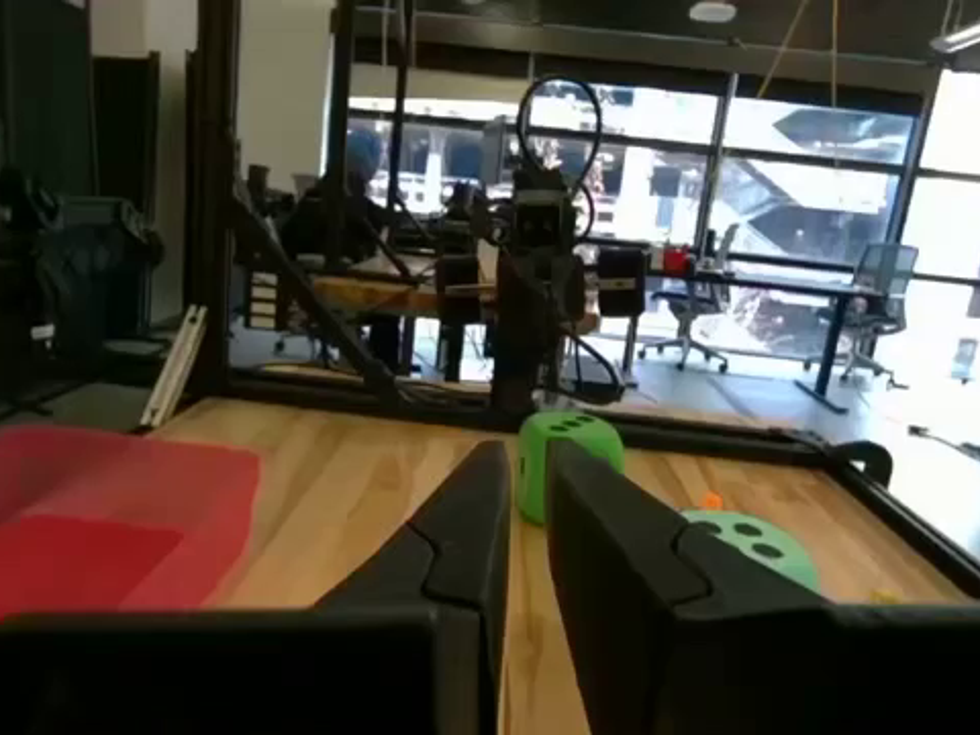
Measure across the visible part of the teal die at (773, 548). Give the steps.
True size ≈ 7.6 cm
Edges: (703, 510), (818, 572)
Apparent size = √((818 − 703)² + (572 − 510)²) = 131 px
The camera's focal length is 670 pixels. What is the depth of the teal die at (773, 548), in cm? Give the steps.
Depth = focal length × true size ÷ apparent size = 670 × 7.6 ÷ 131 = 38.9 cm
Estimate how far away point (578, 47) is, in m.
4.08
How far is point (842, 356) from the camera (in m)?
4.37
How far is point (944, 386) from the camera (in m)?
4.27
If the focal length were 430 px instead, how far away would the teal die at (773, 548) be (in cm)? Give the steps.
Depth = focal length × true size ÷ apparent size = 430 × 7.6 ÷ 131 = 24.9 cm
